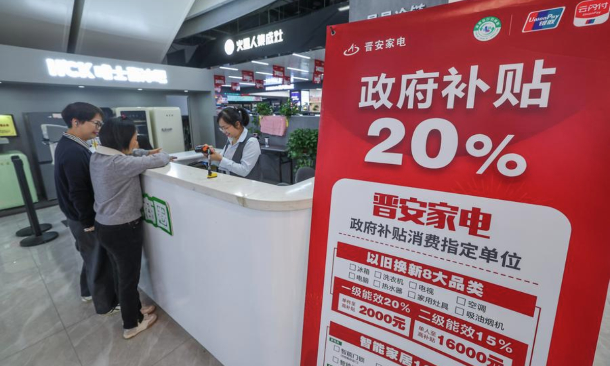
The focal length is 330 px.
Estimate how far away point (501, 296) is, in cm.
135.9
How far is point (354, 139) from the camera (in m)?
1.558
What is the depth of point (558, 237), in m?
1.262
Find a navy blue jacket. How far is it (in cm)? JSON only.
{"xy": [74, 181], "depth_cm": 250.7}
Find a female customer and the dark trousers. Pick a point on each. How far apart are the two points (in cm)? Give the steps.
Female customer: at (122, 214), depth: about 245.4 cm
Dark trousers: at (125, 265), depth: about 256.3 cm
Gap in the image plane: about 40.8 cm
Depth gap = 256.3 - 245.4 = 10.9 cm
Distance = sqrt(gap in the image plane^2 + depth gap^2) = sqrt(40.8^2 + 10.9^2) = 42.2 cm
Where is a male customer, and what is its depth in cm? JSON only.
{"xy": [84, 204], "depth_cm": 255.4}
